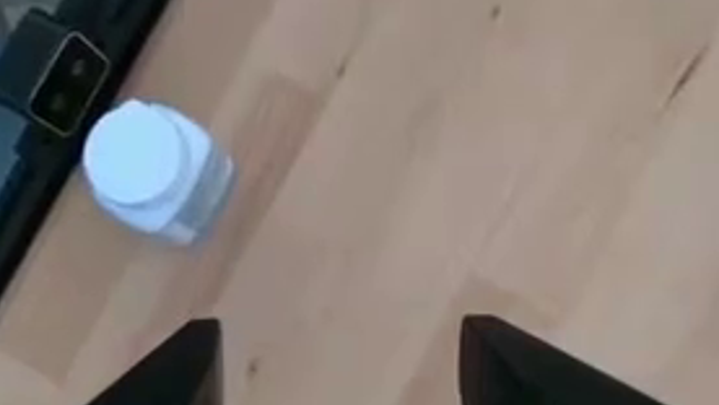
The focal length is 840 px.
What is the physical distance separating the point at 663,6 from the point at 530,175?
0.323 ft

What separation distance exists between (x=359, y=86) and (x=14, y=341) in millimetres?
209

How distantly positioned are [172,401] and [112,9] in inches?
14.41

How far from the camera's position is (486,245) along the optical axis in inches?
15.12

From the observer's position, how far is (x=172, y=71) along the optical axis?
1.343ft

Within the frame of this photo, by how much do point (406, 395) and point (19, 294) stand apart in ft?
0.637

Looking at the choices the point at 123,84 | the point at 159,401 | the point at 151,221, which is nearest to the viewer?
the point at 159,401

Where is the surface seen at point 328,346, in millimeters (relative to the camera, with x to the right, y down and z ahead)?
(-15, 66, 381)

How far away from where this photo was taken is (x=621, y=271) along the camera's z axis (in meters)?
0.378

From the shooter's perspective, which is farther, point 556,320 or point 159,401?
point 556,320

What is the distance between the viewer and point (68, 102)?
0.377 meters

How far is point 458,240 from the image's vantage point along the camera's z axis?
385mm

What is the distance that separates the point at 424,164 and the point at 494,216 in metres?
0.040

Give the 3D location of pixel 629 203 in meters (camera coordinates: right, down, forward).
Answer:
(0.118, 0.001, 0.383)

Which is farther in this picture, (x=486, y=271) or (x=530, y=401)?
(x=486, y=271)

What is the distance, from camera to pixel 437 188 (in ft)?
1.278

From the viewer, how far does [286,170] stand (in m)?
0.396

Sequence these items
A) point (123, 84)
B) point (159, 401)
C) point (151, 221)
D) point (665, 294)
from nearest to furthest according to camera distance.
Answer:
point (159, 401)
point (151, 221)
point (665, 294)
point (123, 84)

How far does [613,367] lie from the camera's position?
0.372 metres

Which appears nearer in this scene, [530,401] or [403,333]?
[530,401]

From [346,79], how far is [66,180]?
0.493ft

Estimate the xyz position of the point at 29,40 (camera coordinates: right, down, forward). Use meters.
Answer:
(-0.147, -0.072, 0.357)

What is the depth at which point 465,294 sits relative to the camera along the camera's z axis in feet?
1.250
